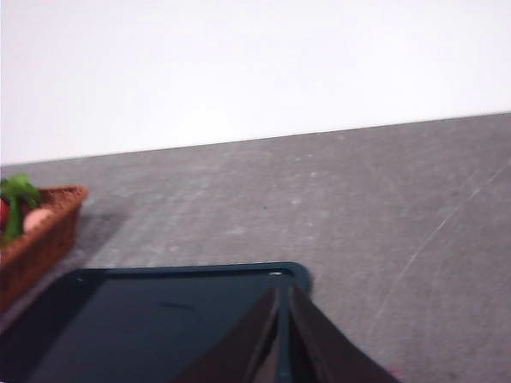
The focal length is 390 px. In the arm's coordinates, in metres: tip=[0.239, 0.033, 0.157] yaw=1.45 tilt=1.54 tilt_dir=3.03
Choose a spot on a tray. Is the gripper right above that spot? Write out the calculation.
Tray: at (147, 329)
Spot straight below the gripper: below the picture
Gap right in the picture ≈ -0.141 m
Gap up in the picture ≈ 0.155 m
Picture right, in the arm's axes = (cos(yaw), sin(yaw)) = (cos(1.45), sin(1.45)) = (0.121, 0.993)
Picture up, in the arm's axes = (-sin(yaw), cos(yaw)) = (-0.993, 0.121)
Move = gap right × picture right + gap up × picture up = -0.141 × (0.121, 0.993) + 0.155 × (-0.993, 0.121) = (-0.171, -0.121) m
New position = tip + move = (0.239, 0.033) + (-0.171, -0.121) = (0.068, -0.088) m
Distance to move = √((-0.171)² + (-0.121)²) = 0.209 m
Lined up (within 0.02 m)? 0.209 ≥ 0.02, so no
